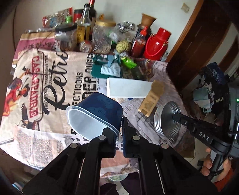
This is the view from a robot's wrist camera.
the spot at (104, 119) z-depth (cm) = 9
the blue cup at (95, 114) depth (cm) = 9
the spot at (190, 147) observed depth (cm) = 23
